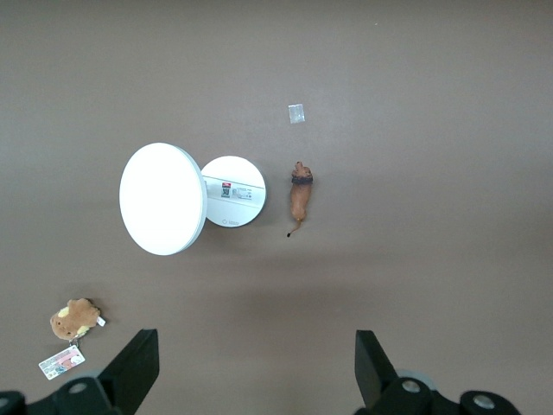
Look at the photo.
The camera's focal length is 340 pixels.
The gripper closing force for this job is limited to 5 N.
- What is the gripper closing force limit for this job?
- The gripper closing force is limited to 5 N.
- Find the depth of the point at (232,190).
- 55.4 cm
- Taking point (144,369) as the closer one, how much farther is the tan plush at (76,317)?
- 44.7 cm
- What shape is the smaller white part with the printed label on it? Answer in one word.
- Round
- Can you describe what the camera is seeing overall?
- The view looks onto a plain grayish-brown surface with a few small items spread across it. There is a white object with two round parts, a small brown animal figure with a dark band, a tan plush with a tag, and a small clear or silvery square. Two black gripper fingers reach in from the bottom edge.
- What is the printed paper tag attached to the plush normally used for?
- It normally shows product information such as the brand or price.
